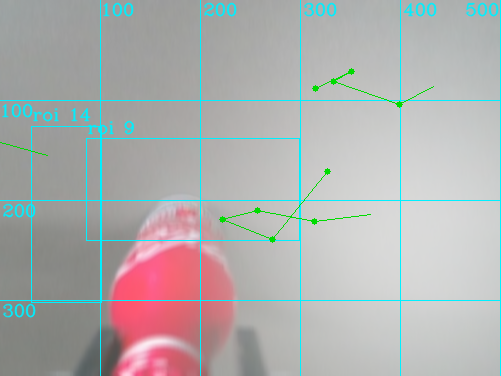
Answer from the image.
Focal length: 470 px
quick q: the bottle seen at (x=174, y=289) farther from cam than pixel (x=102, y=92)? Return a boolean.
false
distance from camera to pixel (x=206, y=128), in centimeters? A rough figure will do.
28
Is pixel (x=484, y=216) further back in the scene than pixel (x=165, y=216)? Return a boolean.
true
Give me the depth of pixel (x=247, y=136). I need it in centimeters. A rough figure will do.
29
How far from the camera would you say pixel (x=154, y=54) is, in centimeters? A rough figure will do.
27
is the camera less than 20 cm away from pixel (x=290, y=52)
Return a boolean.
false
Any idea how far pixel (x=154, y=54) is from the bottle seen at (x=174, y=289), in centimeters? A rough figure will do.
17
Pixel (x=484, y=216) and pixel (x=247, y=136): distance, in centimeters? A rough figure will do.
16
